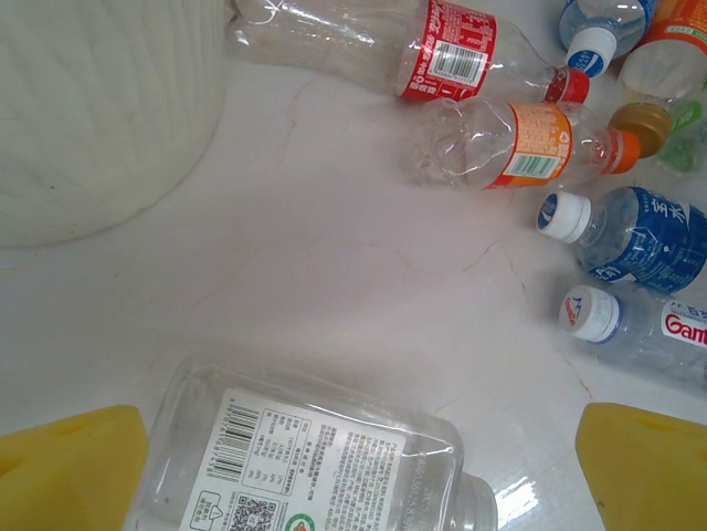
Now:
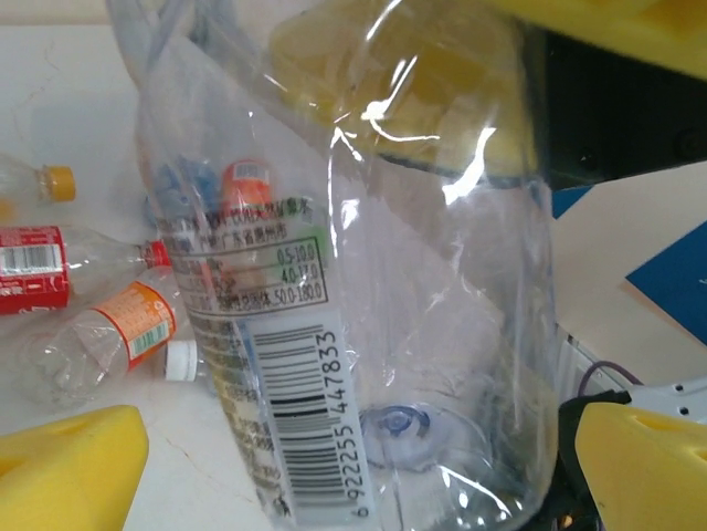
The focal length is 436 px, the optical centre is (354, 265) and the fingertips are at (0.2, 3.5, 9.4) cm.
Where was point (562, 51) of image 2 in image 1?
out of view
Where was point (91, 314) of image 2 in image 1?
[502, 103]
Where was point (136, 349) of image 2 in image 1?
[515, 166]
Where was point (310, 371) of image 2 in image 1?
out of view
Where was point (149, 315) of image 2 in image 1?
[549, 141]
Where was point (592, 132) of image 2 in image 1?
out of view
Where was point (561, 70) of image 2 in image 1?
out of view
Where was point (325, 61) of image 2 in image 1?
out of view
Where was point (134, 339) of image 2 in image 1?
[521, 153]
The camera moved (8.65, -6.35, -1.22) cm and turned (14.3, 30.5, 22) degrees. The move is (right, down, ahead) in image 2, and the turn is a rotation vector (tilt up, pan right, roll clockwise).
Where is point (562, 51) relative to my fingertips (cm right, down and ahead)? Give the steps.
Same point in image 1: out of view, so can't triangulate
Estimated depth ≈ 10.3 cm
Right of the camera = (x − centre x) × depth ÷ focal length = (562 − 354) × 10.3 ÷ 436 = 4.9 cm
Down from the camera = (y − centre y) × depth ÷ focal length = (51 − 265) × 10.3 ÷ 436 = -5.1 cm
Offset = (right, down, depth) − fingertips = (4.9, -5.1, 10.3) − (0.2, 3.5, 9.4) = (4.7, -8.6, 0.9) cm
Would closing now pinch that exact spot? no
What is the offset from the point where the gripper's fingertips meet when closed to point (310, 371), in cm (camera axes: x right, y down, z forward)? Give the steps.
Same point in image 1: out of view, so can't triangulate
Estimated depth ≈ 8.8 cm
Right of the camera = (x − centre x) × depth ÷ focal length = (310 − 354) × 8.8 ÷ 436 = -0.9 cm
Down from the camera = (y − centre y) × depth ÷ focal length = (371 − 265) × 8.8 ÷ 436 = 2.1 cm
Offset = (right, down, depth) − fingertips = (-0.9, 2.1, 8.8) − (0.2, 3.5, 9.4) = (-1.1, -1.4, -0.6) cm
Would closing now pinch that exact spot? maybe
